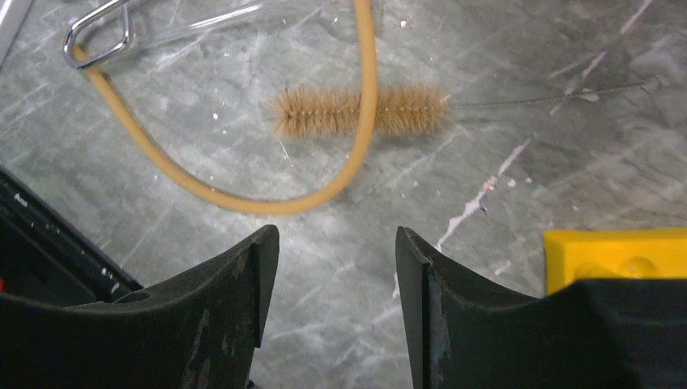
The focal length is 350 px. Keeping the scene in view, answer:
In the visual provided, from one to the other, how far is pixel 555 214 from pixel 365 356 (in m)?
0.14

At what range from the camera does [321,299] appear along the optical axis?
0.692 ft

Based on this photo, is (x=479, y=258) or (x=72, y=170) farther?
(x=72, y=170)

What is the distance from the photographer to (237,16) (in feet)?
0.67

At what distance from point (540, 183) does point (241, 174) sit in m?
0.17

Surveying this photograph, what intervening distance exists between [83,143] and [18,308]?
0.764 feet

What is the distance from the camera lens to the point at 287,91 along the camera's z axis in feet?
0.67

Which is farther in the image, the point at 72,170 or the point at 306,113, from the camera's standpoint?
the point at 72,170

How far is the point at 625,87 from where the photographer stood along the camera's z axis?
181 mm

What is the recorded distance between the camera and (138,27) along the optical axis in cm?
21.1

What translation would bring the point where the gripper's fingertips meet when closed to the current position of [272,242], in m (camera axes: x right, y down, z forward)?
(-0.025, 0.001, -0.010)

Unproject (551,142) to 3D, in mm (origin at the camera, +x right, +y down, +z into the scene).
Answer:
(108, -27, 188)

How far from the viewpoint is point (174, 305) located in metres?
0.07

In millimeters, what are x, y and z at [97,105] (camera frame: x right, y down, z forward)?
(-159, -55, 219)

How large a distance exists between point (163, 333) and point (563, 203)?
0.20 metres

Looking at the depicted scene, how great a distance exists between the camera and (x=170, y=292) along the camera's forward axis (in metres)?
0.08

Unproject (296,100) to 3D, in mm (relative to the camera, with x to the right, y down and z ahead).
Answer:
(-30, -51, 195)

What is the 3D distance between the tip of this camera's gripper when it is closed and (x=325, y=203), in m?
0.06

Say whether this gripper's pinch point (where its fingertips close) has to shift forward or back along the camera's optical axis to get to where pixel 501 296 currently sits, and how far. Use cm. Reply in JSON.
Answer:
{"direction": "back", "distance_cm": 7.6}

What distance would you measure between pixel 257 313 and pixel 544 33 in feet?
0.64

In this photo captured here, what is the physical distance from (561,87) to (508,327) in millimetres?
183

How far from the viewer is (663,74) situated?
0.18 metres

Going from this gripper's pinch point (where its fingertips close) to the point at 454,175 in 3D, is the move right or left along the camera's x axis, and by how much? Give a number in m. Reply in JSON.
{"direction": "right", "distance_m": 0.064}

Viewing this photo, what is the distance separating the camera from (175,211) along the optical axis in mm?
218

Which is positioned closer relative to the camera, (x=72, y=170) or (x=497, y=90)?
(x=497, y=90)
